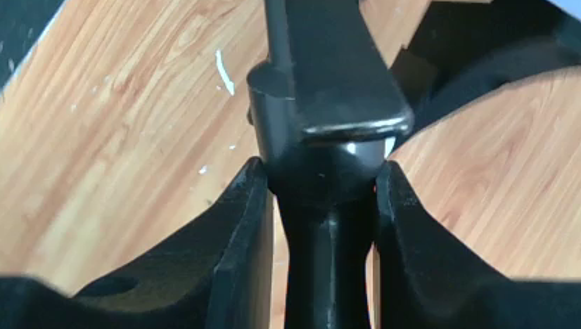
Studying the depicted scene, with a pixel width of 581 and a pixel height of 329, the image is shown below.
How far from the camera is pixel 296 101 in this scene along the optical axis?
0.390ft

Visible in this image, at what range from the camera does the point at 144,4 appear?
39.6 cm

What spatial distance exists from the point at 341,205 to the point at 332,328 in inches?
0.95

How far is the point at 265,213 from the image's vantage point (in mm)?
114

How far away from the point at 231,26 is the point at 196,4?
0.028 metres

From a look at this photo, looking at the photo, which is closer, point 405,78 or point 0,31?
point 405,78

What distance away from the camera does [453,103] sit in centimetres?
19.5

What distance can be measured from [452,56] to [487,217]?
0.398 meters

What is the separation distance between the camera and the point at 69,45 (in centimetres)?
39.0

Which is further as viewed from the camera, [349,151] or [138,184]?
[138,184]

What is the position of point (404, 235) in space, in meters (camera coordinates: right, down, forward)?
(0.018, 0.011, 0.095)

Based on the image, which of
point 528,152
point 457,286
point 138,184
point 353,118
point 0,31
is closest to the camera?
point 457,286

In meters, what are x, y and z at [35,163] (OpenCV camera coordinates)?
(-0.161, -0.002, 0.407)

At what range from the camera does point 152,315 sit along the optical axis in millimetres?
55

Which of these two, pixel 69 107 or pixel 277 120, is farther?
pixel 69 107

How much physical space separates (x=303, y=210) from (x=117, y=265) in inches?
13.76

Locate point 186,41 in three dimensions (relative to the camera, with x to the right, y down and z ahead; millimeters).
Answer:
(-70, -84, 413)

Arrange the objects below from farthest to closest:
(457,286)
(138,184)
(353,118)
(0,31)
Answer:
1. (138,184)
2. (0,31)
3. (353,118)
4. (457,286)

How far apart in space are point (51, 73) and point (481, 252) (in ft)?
1.317

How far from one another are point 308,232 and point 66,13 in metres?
0.313

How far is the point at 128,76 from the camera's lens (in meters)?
0.409

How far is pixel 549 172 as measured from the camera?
1.871 feet

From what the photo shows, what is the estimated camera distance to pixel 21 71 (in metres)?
0.386
